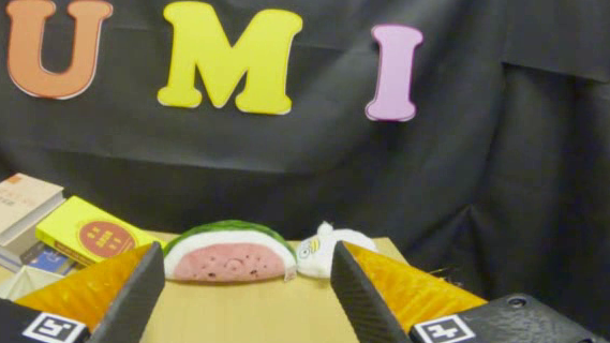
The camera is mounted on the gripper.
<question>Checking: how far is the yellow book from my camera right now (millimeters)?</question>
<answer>Around 619 millimetres</answer>
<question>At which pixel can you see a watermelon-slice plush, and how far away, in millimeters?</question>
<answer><228, 253>, 677 millimetres</answer>
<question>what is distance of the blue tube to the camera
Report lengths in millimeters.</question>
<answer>I don't see any blue tube in this image.</answer>
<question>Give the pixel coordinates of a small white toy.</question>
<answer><323, 247></answer>
